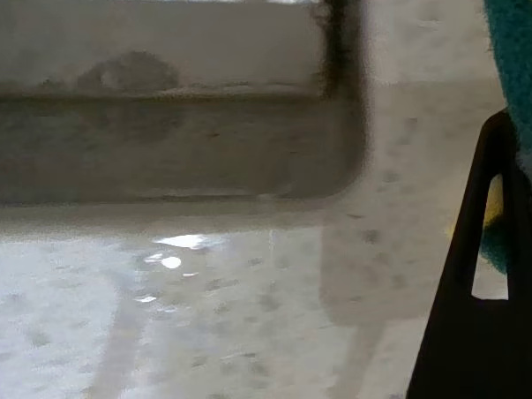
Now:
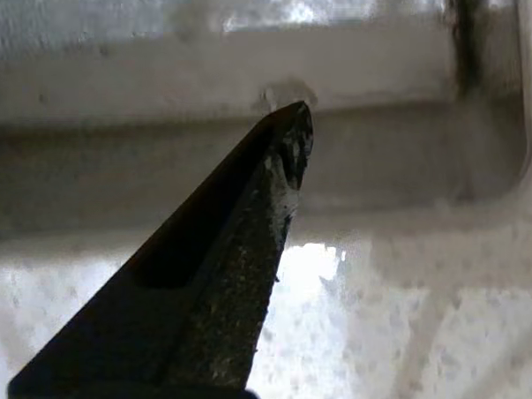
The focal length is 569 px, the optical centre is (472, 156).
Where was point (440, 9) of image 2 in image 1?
[312, 0]
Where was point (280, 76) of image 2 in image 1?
[127, 53]
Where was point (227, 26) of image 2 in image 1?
out of view
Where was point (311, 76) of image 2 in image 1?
[166, 57]
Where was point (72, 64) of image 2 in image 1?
out of view
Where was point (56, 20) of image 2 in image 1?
out of view
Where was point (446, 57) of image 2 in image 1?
[316, 52]
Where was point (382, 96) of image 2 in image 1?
[243, 85]
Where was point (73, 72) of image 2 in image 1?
out of view
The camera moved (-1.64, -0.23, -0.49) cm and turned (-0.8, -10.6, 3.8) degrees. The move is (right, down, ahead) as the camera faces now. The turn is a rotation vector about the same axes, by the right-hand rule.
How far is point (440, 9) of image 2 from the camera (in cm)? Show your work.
Match in image 1: (312, 0)
Lens distortion: small
Without the rotation = (312, 0) rotated by (0.8, 10.6, -3.8) degrees = (411, 4)
Parallax in x = 411 − 440 = -29 px
Pixels from centre = 411 − 472 = -61 px
Depth = (focal length × move right − pixels from centre × move ahead) ÷ parallax = (569 × (-1.64) − (-61) × (-0.49)) ÷ (-29) = (-933.16 − 29.89) ÷ (-29) = -963.05 ÷ (-29) = 33.2 cm
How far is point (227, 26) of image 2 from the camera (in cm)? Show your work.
Match in image 1: out of view, so can't triangulate
Estimated depth ≈ 34.1 cm
